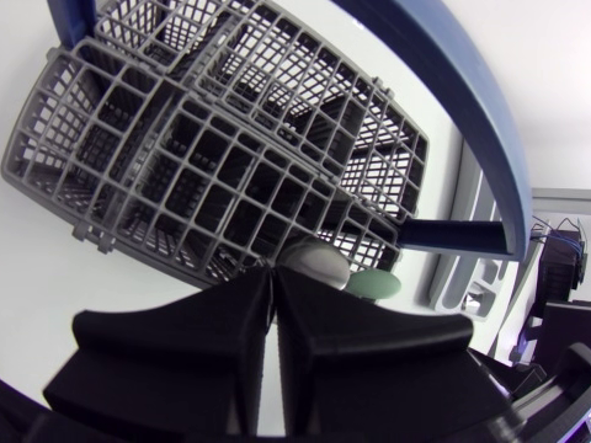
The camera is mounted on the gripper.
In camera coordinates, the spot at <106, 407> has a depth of 2.6 centimetres.
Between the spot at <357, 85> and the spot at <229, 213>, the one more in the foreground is the spot at <229, 213>.
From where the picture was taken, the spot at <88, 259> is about 18.4 centimetres away.
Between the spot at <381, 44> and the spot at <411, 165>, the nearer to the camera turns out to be the spot at <411, 165>.
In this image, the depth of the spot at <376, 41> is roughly 31.1 centimetres.
